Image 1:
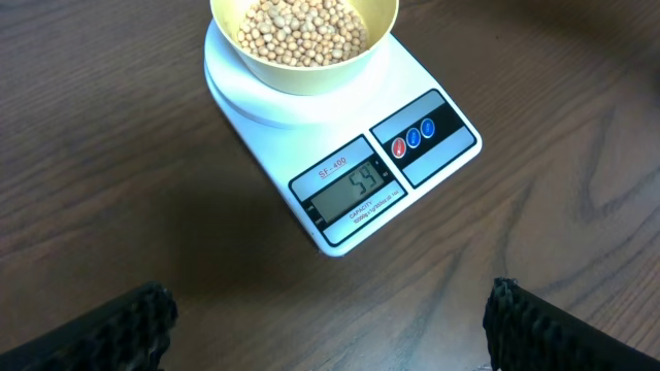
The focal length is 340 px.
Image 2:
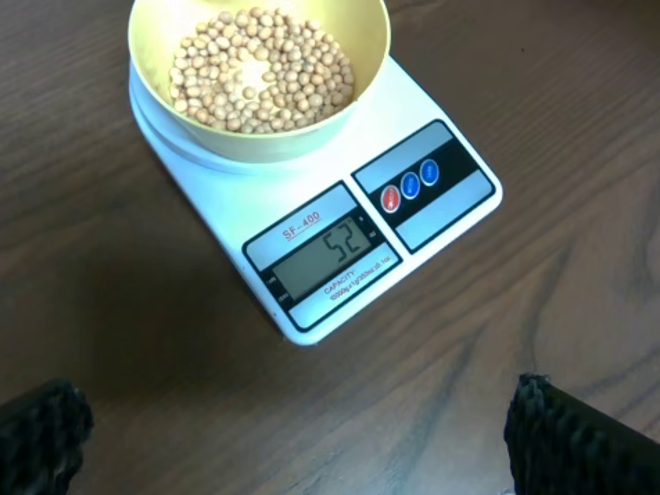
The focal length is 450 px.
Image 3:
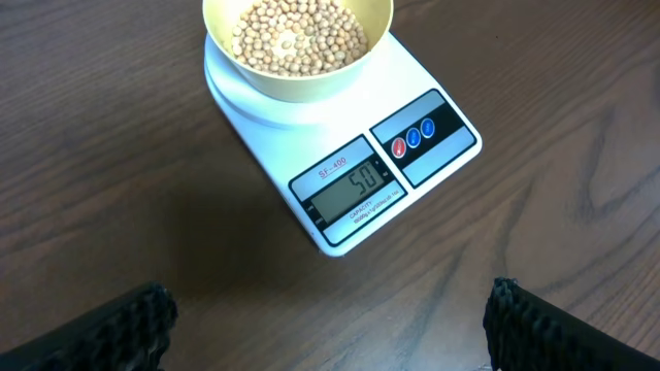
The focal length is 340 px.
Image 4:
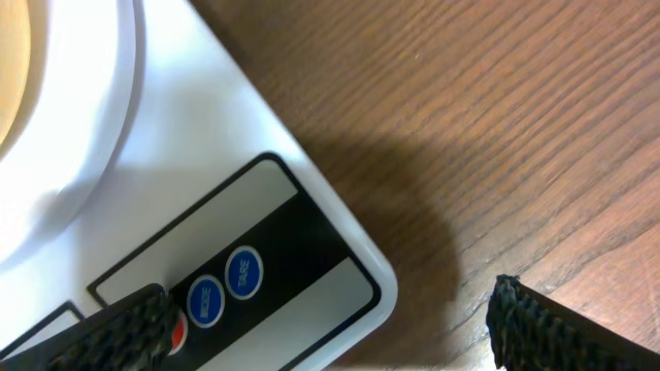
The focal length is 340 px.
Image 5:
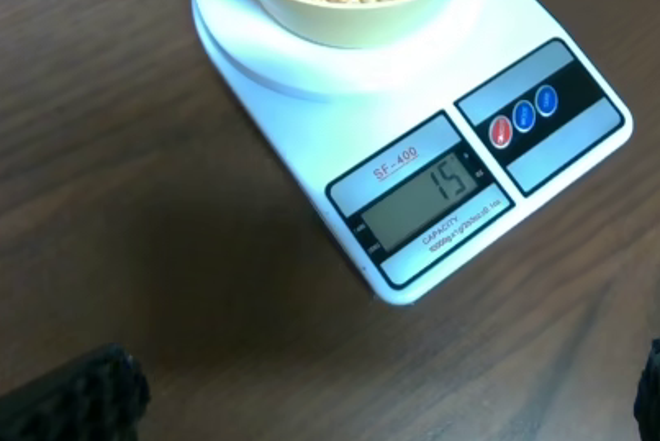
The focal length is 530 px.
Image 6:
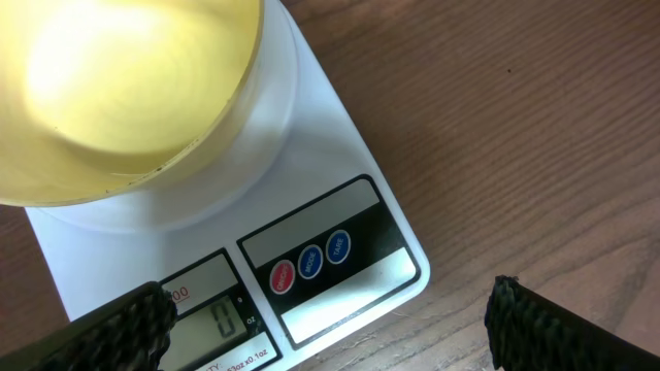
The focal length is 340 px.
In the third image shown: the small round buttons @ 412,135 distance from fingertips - 7.2 inches
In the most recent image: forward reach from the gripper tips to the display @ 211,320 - 1.4 inches
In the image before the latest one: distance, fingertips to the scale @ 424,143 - 6.2 inches
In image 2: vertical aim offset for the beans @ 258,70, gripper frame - 2.1 inches up
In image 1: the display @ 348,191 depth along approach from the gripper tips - 5.5 inches
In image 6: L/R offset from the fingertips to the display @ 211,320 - 2.1 inches to the left
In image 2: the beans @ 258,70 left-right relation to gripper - left
